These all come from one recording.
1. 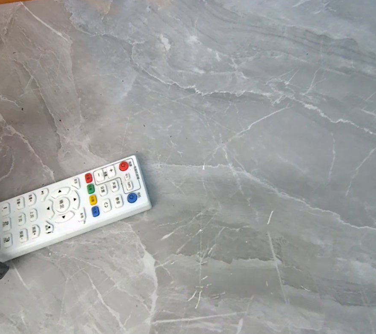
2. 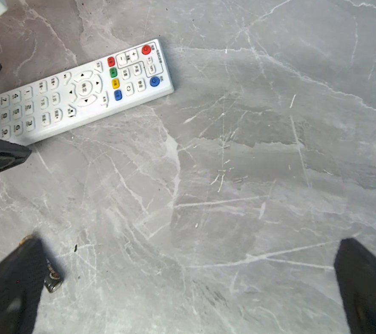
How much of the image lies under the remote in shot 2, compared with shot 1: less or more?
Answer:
more
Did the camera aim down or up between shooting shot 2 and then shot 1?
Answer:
up
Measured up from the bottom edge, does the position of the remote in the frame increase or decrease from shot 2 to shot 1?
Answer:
decrease
